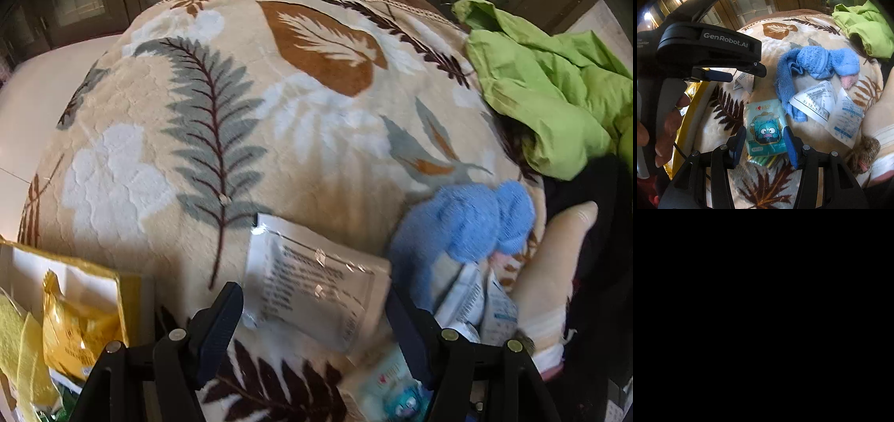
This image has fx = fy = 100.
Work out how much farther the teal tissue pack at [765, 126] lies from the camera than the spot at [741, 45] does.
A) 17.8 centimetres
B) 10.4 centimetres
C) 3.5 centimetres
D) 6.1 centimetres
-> D)
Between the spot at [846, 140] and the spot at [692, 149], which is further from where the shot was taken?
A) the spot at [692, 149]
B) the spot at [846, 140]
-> A)
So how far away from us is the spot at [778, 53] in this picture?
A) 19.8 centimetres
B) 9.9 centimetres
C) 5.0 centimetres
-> A)
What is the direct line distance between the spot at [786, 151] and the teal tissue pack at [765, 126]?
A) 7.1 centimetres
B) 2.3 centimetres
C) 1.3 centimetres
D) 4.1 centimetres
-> D)
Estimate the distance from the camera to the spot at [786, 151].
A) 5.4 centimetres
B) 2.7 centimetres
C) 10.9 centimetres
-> C)
